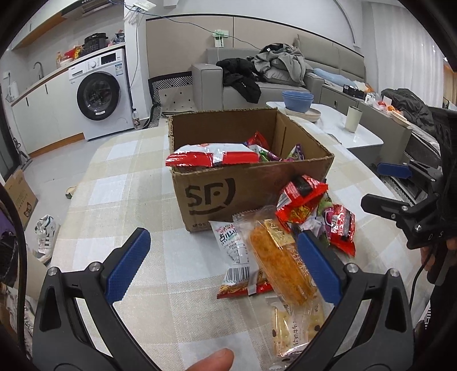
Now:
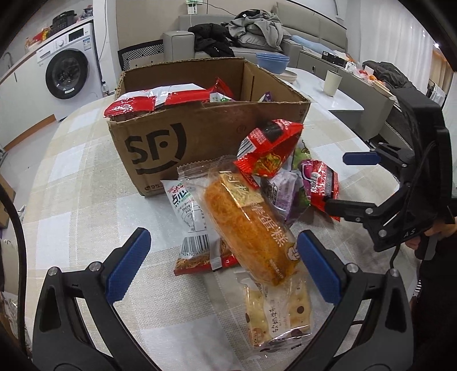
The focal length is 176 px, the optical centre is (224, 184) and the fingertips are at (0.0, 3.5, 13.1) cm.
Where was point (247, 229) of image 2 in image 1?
[282, 263]
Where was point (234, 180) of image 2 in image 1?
[274, 226]
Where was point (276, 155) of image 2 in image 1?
[306, 207]
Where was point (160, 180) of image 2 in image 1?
[208, 220]
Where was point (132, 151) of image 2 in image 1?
[189, 196]
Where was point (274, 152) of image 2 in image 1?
[304, 205]
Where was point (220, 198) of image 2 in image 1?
[263, 240]
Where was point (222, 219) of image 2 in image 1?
[263, 255]
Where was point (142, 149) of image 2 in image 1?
[199, 195]
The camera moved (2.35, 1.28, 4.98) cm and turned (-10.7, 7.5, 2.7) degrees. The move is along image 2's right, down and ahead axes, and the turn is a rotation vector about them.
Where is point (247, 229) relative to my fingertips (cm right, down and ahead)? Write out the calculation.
Same point in image 1: (282, 263)
Lens distortion: too large to triangulate
Depth ≈ 12.5 cm
Right of the camera = (x - centre x) × depth / focal length = (247 - 224) × 12.5 / 176 = 1.6 cm
Down from the camera = (y - centre y) × depth / focal length = (229 - 184) × 12.5 / 176 = 3.2 cm
From the fingertips = (right, down, depth) - fingertips = (1.6, 3.2, 12.5) - (0.0, 3.5, 13.1) = (1.6, -0.3, -0.6) cm
If I closed now, would that point be between the fingertips? yes
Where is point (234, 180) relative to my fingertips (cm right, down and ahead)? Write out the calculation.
Same point in image 1: (274, 226)
Lens distortion: too large to triangulate
Depth ≈ 14.7 cm
Right of the camera = (x - centre x) × depth / focal length = (234 - 224) × 14.7 / 176 = 0.8 cm
Down from the camera = (y - centre y) × depth / focal length = (180 - 184) × 14.7 / 176 = -0.3 cm
From the fingertips = (right, down, depth) - fingertips = (0.8, -0.3, 14.7) - (0.0, 3.5, 13.1) = (0.8, -3.8, 1.6) cm
If I closed now, would that point be between the fingertips? no
